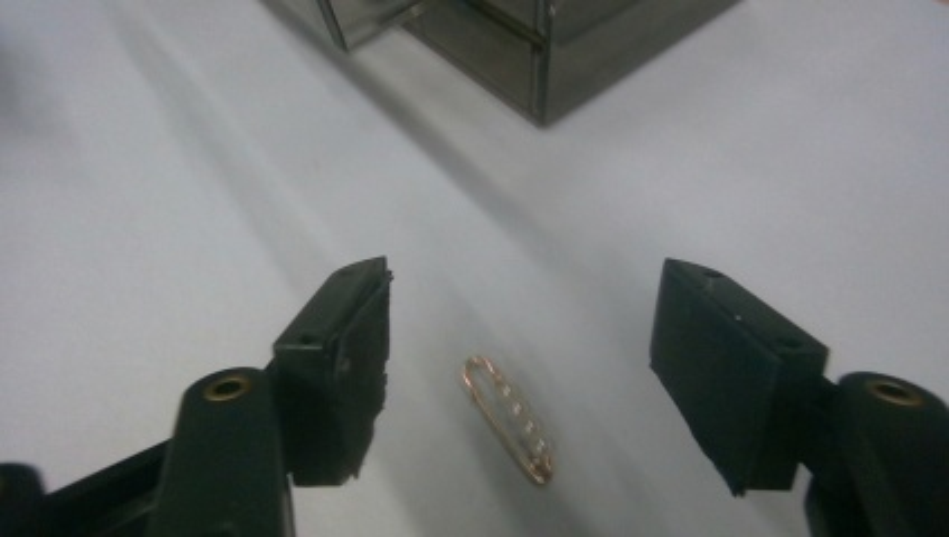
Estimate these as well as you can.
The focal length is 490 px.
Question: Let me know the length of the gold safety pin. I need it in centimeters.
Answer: 3.9

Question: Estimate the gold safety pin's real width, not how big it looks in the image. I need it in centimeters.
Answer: 1.2

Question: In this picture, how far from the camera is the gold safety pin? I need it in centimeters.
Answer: 13.5

